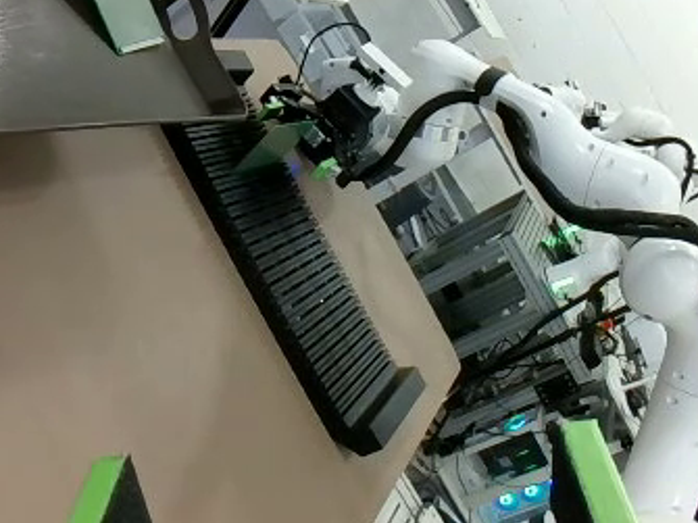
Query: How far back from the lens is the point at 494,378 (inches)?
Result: roughly 111.5 in
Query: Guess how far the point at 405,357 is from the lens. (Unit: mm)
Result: roughly 1032 mm
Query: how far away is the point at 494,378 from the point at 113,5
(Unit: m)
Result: roughly 2.435 m
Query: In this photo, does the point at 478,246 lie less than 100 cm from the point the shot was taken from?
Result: nope
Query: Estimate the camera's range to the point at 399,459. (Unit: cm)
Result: roughly 89.2 cm
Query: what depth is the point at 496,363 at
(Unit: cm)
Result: roughly 264.3 cm
